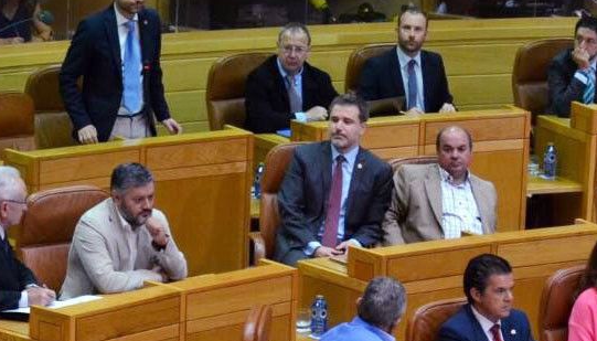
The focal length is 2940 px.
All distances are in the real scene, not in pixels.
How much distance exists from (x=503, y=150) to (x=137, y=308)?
4.88 metres

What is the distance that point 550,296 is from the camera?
10284mm

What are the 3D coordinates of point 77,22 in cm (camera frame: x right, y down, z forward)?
(-116, -78, 1550)

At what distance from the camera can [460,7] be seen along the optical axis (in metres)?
18.1

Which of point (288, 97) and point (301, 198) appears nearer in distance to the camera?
point (301, 198)

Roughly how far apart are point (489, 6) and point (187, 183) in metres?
5.81

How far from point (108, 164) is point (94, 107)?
34.3 inches

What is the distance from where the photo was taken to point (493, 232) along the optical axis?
12221mm

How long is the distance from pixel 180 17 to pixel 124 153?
4.23 m

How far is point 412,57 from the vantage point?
573 inches

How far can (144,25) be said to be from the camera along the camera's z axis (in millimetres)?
12919

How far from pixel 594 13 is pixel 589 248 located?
7.02m

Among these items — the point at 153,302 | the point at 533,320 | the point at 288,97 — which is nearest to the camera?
the point at 153,302

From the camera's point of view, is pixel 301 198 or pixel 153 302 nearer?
pixel 153 302

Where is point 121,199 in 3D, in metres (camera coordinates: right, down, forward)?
(-0.62, 0.10, 10.30)

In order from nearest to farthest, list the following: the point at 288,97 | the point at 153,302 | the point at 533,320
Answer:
the point at 153,302 < the point at 533,320 < the point at 288,97

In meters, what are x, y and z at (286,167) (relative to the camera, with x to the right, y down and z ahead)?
(-0.05, -0.01, 12.20)

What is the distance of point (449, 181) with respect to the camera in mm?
12089

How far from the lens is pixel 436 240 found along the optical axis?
37.9 feet

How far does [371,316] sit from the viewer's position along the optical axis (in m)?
8.74

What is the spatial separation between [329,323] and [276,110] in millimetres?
3331

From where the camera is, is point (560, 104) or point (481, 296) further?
point (560, 104)

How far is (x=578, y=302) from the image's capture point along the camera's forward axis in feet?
33.5
